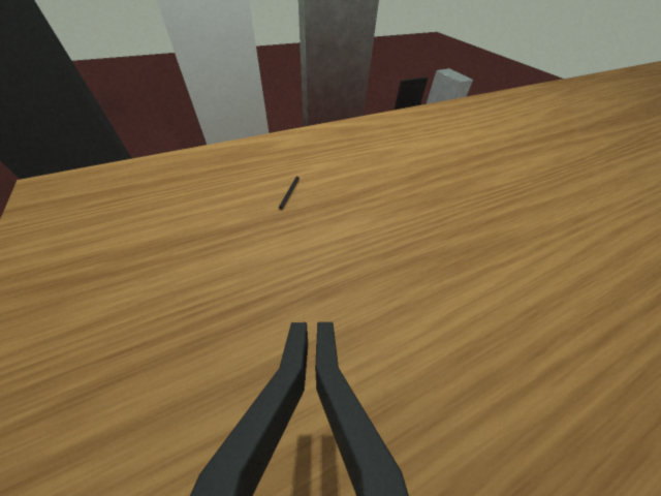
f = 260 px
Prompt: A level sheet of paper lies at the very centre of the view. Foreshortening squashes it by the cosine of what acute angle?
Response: roughly 39 degrees

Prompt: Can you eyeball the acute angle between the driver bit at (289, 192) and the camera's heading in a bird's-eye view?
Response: roughly 12 degrees

